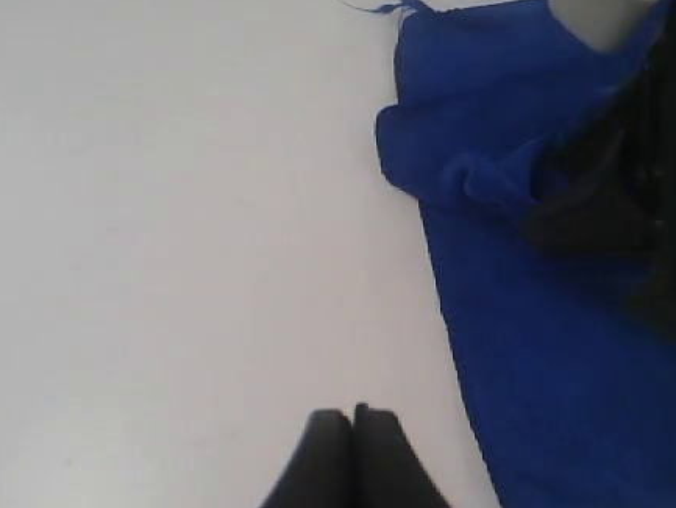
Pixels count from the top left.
Can you tell how far the spot at pixel (225, 279) is from the camera in centimetres? Answer in a sentence.

The camera sees the spot at pixel (225, 279) at a depth of 38.7 centimetres.

Which one is less deep in the scene, the spot at pixel (86, 141) or the spot at pixel (590, 377)? Answer in a sentence.

Between the spot at pixel (86, 141) and the spot at pixel (590, 377), the one closer to the camera is the spot at pixel (590, 377).

Estimate the camera's range to the spot at pixel (495, 385). Report lengths in centimetres. Answer in a sentence.

The spot at pixel (495, 385) lies at roughly 35.9 centimetres from the camera.

is the spot at pixel (405, 349) closer than 50 centimetres to the camera
Yes or no?

Yes.

Find the distance between the spot at pixel (41, 379) and the camera. Report lengths in centimetres. Answer in a sentence.

The z-distance from the camera to the spot at pixel (41, 379) is 36.7 centimetres.

